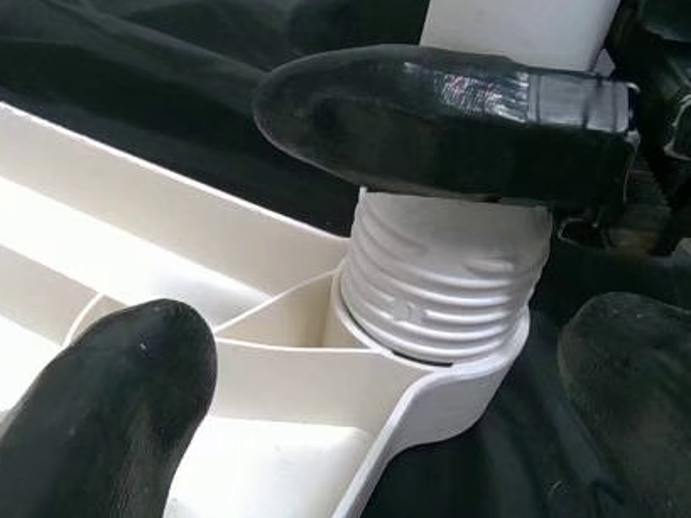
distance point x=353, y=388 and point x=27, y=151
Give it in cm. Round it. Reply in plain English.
It's about 16 cm.
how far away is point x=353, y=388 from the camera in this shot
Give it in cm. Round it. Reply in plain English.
The camera is 19 cm from point x=353, y=388.
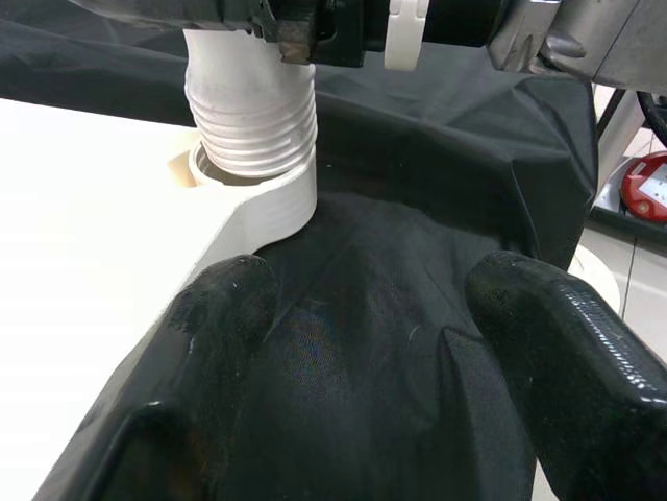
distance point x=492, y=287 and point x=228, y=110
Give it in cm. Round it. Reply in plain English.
It's about 13 cm.
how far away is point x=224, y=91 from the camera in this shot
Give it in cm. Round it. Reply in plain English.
The camera is 16 cm from point x=224, y=91.
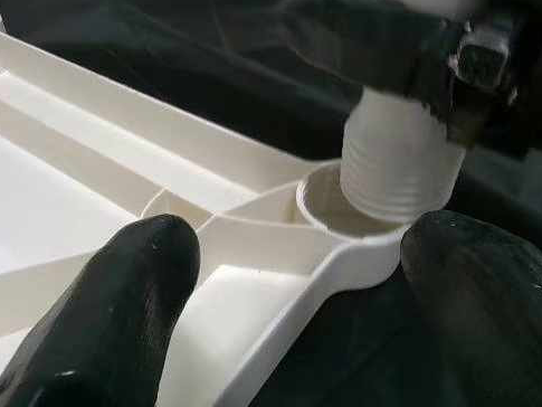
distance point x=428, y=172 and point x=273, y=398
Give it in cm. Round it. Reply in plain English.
It's about 10 cm.
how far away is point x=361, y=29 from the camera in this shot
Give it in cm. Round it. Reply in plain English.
The camera is 12 cm from point x=361, y=29.
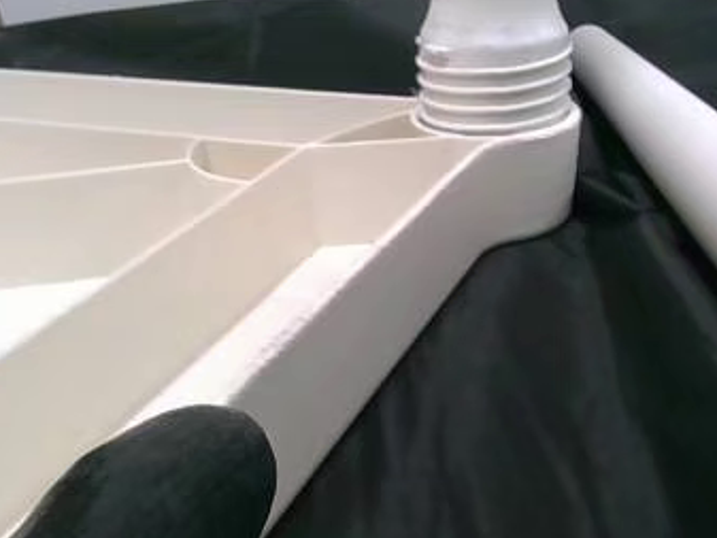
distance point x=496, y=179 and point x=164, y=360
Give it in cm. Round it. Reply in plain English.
It's about 10 cm.
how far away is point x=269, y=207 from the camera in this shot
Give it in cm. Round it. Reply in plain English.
The camera is 22 cm from point x=269, y=207.
